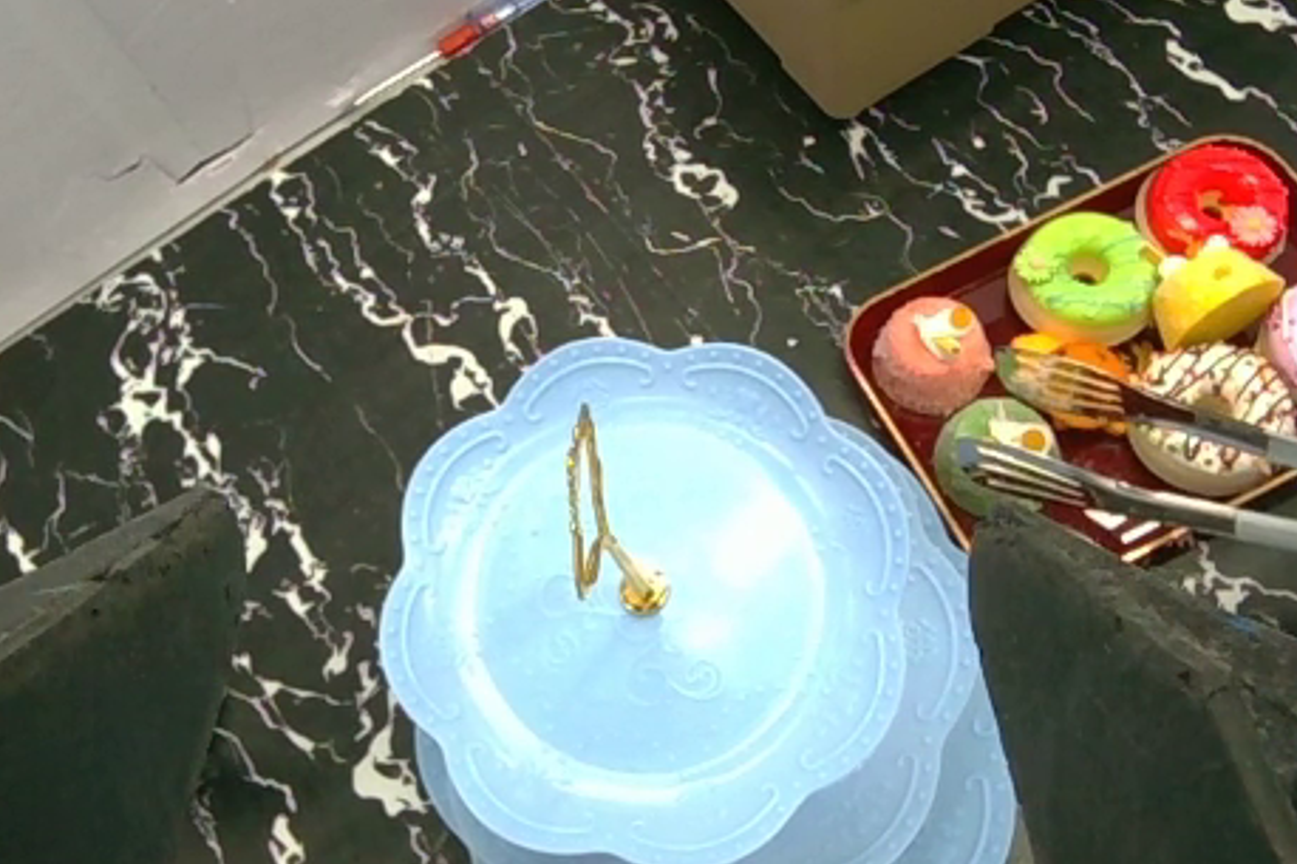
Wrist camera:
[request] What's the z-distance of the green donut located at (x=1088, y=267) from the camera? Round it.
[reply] The depth is 59 centimeters.
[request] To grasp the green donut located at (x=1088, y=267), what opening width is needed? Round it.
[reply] About 6 centimeters, judging by the image.
